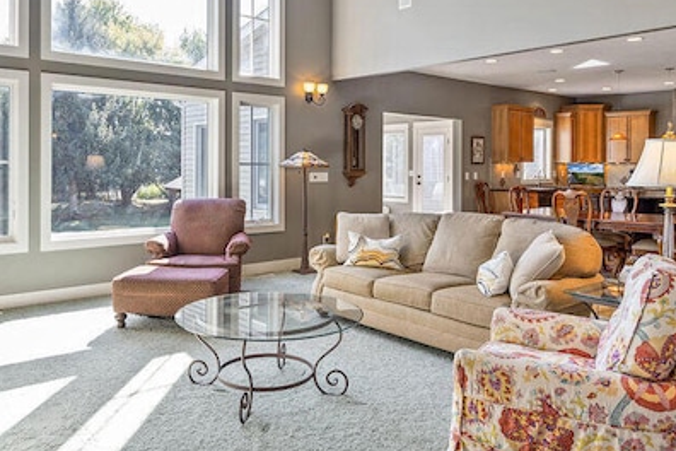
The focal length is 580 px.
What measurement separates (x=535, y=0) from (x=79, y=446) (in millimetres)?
5071

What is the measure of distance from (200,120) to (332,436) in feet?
15.2

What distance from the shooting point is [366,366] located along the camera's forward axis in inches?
146

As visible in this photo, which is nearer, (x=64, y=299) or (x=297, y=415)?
(x=297, y=415)

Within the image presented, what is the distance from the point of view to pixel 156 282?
447 centimetres

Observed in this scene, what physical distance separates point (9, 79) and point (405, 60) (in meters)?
4.01

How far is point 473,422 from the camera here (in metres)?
2.18

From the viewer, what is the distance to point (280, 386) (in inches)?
128

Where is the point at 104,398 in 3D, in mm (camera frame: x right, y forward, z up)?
(-1273, 3172, -944)

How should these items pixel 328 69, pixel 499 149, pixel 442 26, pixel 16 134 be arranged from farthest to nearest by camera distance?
pixel 499 149, pixel 328 69, pixel 442 26, pixel 16 134

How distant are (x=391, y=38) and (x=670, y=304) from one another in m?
5.34

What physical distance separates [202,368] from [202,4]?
4.48 metres

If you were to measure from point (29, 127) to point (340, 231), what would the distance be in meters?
2.99

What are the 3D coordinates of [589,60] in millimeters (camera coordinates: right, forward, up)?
(3012, 6925, 1976)

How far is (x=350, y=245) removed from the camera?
483 centimetres

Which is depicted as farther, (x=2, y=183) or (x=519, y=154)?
(x=519, y=154)

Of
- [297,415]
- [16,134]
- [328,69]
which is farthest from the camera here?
[328,69]

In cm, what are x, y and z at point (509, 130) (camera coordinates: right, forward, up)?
(272, 919, 151)

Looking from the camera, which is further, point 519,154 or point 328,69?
point 519,154

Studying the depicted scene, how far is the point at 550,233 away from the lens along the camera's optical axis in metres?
3.76

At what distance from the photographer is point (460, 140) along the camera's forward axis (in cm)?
868

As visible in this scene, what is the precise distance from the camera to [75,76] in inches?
214

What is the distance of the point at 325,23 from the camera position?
737 cm
